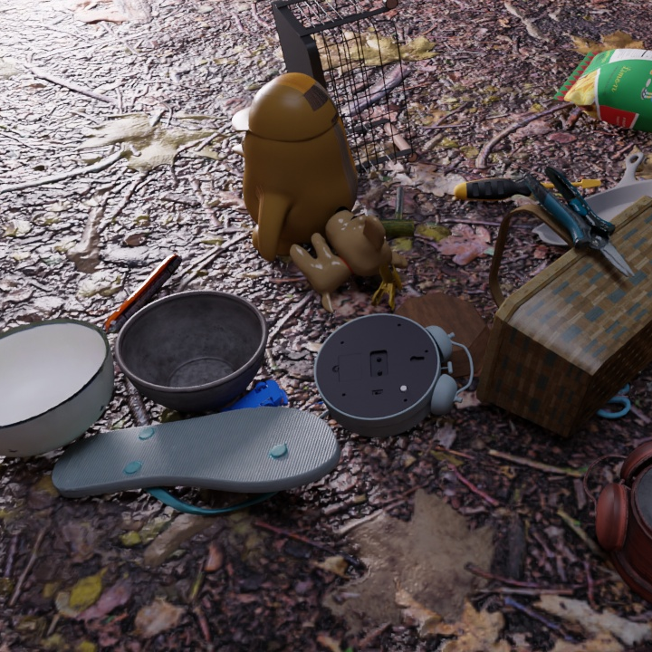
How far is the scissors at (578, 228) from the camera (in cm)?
79.4
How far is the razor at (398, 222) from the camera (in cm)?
108.0
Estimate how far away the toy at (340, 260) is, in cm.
95.4
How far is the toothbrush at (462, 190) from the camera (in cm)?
111.1
